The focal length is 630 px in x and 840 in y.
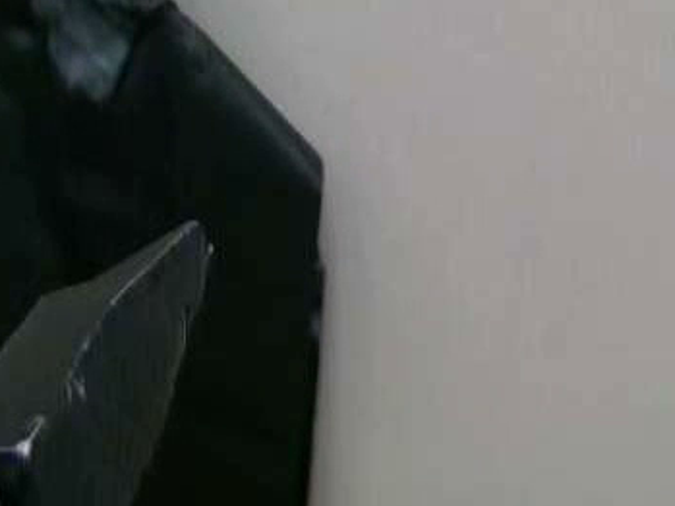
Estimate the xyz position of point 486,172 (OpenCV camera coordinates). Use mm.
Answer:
(97, -39, 398)

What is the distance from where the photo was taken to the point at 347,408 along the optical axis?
0.441 meters

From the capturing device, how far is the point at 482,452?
429 mm

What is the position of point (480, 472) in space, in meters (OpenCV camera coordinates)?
(0.100, 0.114, 0.432)

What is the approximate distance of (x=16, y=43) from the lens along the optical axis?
0.394m

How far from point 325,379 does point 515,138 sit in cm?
17.8

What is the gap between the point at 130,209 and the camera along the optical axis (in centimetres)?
40.6

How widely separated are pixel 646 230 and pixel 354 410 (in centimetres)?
21.5

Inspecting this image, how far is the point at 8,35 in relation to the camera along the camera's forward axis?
393 mm

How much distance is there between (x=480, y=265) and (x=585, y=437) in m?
0.116

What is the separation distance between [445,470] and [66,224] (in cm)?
27.7

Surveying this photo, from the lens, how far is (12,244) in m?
0.424

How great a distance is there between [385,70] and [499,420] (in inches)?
7.58

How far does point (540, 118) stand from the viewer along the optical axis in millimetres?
387

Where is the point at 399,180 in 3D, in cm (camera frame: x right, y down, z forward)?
(4.1, -3.6, 40.8)

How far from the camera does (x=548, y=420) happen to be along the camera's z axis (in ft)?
1.371

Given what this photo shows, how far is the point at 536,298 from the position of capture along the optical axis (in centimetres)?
40.6

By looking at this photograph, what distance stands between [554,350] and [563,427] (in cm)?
4.2
